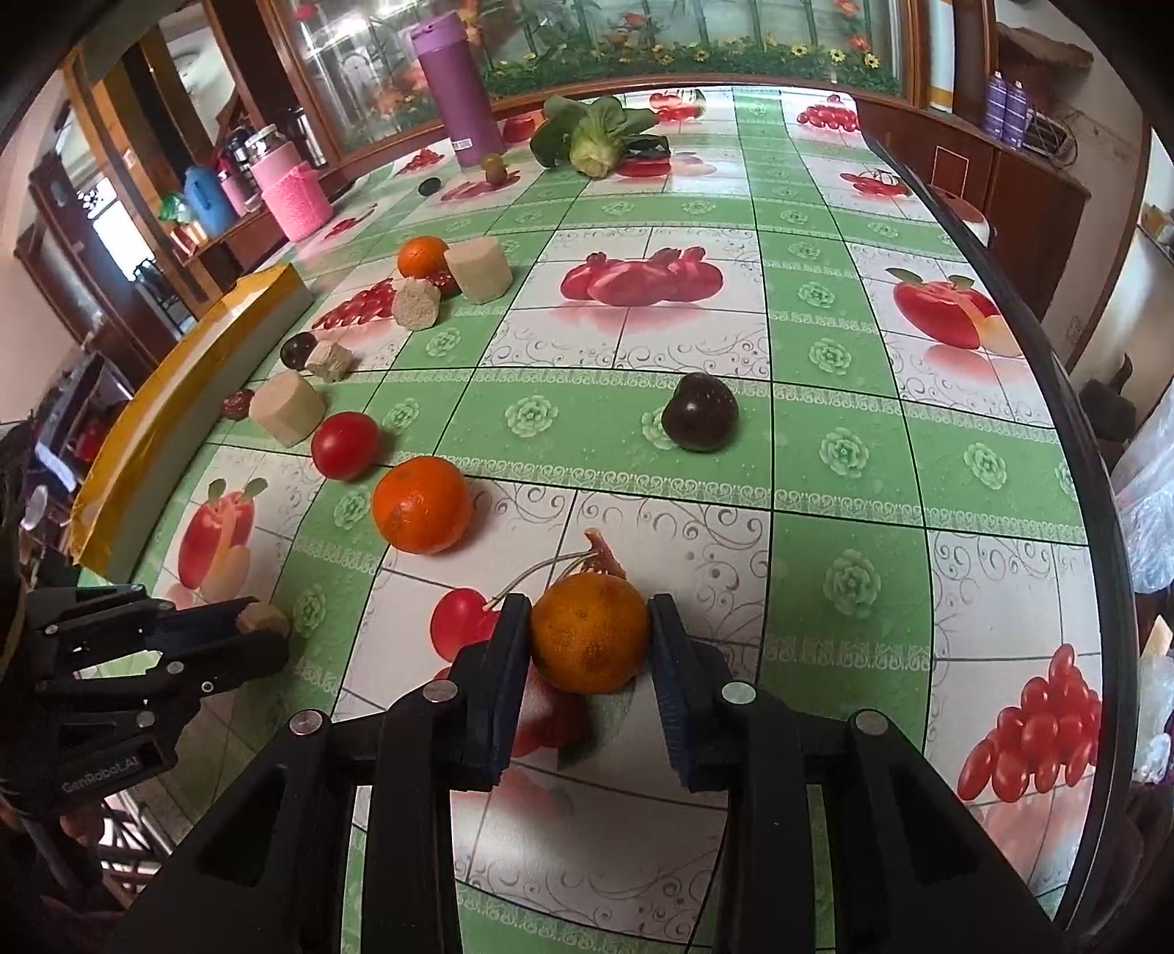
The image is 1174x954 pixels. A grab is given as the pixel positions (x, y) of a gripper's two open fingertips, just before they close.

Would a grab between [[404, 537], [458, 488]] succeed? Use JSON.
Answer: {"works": false, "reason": "too_narrow"}

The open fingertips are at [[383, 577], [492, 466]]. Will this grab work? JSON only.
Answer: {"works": true}

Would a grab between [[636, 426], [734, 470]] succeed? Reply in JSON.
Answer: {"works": false, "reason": "slips"}

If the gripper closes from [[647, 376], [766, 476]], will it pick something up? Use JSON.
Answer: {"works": true}

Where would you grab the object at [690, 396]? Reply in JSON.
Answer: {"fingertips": [[632, 420], [768, 425]]}

